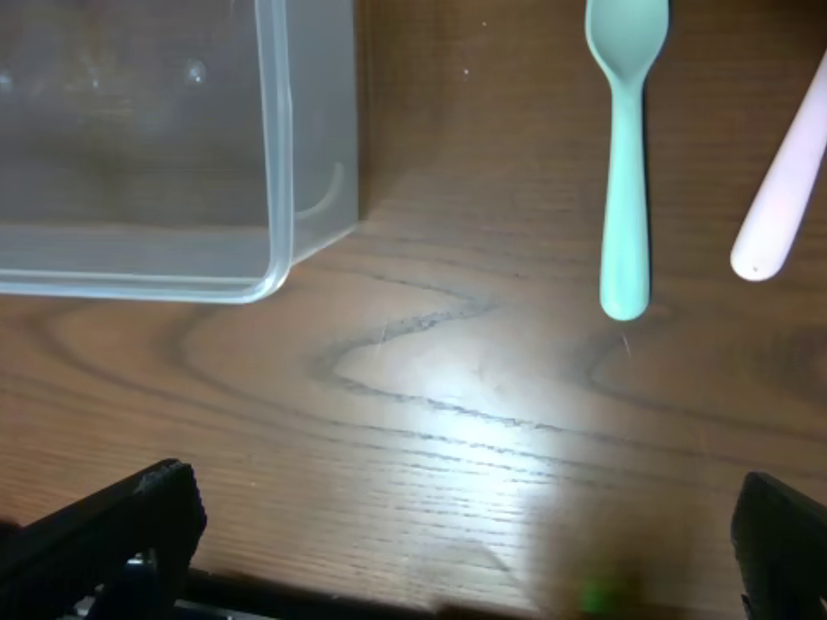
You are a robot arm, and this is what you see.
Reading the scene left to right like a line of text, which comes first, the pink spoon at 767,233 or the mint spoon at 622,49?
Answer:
the mint spoon
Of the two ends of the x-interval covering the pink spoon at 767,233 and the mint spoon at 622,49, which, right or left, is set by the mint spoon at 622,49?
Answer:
left
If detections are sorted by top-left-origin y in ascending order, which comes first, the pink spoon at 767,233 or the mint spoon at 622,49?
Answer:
the mint spoon
